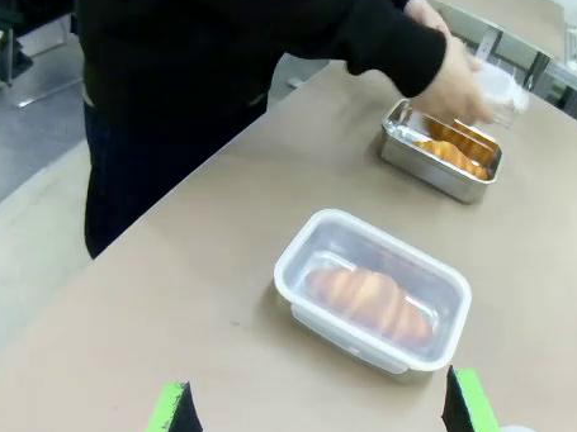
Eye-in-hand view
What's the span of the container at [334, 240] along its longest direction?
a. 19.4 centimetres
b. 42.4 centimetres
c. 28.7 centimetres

a

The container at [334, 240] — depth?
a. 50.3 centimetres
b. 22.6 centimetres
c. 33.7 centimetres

a

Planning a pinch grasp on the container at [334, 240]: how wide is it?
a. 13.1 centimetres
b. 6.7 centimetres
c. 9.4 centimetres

a

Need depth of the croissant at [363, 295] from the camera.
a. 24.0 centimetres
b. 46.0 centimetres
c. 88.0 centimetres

b

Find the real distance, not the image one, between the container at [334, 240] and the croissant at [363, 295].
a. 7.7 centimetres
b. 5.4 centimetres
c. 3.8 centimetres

a

